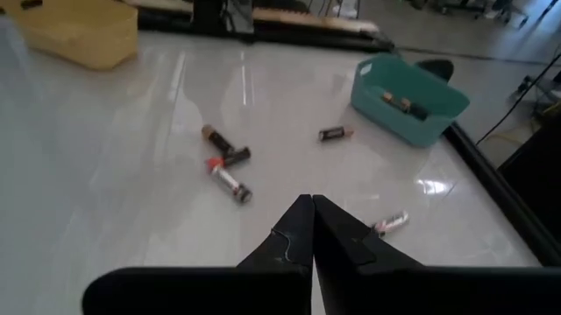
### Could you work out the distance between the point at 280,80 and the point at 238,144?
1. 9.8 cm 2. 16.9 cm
2

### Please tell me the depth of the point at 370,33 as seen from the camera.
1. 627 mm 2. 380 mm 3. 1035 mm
1

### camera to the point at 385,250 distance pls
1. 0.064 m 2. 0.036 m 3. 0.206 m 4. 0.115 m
1

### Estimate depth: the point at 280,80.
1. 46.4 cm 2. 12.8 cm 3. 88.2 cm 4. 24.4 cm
1

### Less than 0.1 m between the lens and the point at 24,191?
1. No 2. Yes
1

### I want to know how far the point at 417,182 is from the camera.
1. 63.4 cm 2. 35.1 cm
2

